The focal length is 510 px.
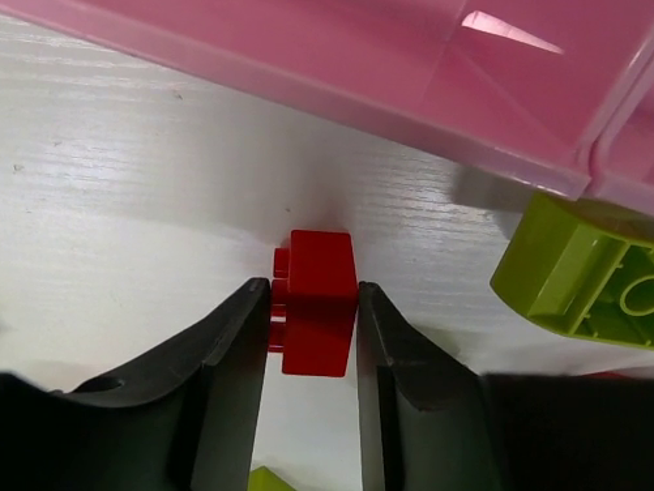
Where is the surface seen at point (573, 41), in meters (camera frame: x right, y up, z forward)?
(0.040, 0.033, 0.082)

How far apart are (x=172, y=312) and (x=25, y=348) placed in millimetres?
57

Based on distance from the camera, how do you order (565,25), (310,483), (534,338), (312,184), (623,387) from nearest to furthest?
(623,387), (565,25), (312,184), (534,338), (310,483)

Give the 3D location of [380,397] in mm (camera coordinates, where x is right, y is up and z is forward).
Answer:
(7, -21, 72)

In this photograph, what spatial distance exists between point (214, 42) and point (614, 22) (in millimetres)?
58

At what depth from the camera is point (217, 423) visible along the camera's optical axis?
0.088 metres

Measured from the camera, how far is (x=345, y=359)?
15.0 centimetres

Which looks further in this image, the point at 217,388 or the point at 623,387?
the point at 217,388

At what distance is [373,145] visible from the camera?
14.7 centimetres

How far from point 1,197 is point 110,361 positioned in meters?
0.071

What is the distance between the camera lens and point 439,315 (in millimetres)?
183

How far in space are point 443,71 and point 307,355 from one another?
8.7 centimetres

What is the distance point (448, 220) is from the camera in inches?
6.36

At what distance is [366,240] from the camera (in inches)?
6.48

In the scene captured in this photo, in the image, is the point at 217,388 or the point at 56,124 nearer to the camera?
the point at 217,388

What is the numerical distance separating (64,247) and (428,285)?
0.119 metres

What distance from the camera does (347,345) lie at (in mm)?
147

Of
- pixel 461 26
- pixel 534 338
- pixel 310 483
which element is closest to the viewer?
pixel 461 26

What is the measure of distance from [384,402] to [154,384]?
3.3 cm

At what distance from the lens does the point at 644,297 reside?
0.131 meters

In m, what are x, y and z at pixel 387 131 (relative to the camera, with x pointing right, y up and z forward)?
(0.008, 0.015, 0.068)

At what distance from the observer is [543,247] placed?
0.130 metres

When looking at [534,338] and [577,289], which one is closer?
[577,289]
